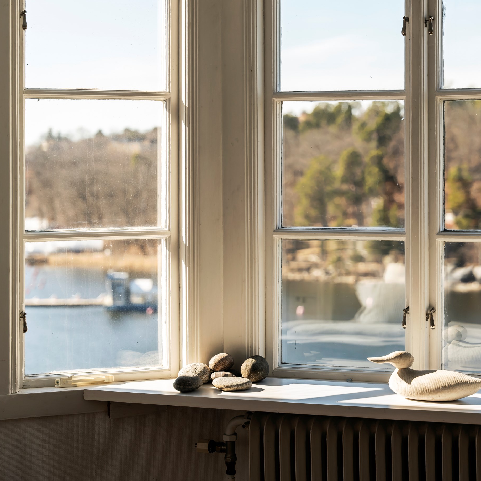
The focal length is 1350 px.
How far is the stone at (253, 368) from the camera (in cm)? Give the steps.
Endpoints: (240, 369), (269, 368)
Physical size ≈ 8.3 cm
Apparent size = sqrt((269 - 240)^2 + (369 - 368)^2) = 29 px
Depth = focal length * physical size / apparent size = 1350 * 8.3 / 29 = 386.4 cm
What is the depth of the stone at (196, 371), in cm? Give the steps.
Endpoints: (179, 370), (210, 380)
Physical size ≈ 9.0 cm
Apparent size = sqrt((210 - 179)^2 + (380 - 370)^2) = 33 px
Depth = focal length * physical size / apparent size = 1350 * 9.0 / 33 = 368.2 cm
